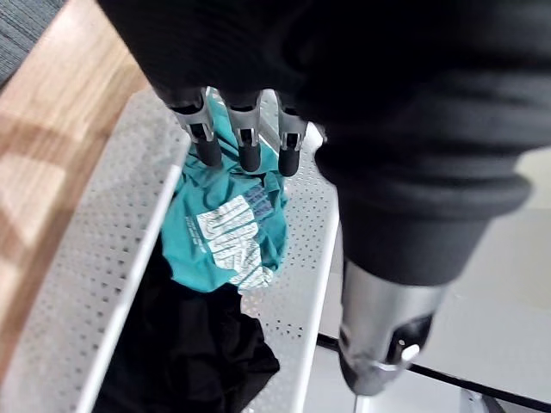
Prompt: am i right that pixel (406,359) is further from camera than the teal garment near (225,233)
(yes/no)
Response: No.

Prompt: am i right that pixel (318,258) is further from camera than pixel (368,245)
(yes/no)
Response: Yes.

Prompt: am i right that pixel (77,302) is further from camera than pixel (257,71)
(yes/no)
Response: Yes.

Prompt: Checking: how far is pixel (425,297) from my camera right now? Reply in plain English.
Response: Somewhere near 72 mm.

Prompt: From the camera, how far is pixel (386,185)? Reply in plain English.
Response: It's about 56 mm away.

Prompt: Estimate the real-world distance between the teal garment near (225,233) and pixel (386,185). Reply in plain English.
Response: Best guess: 230 mm.

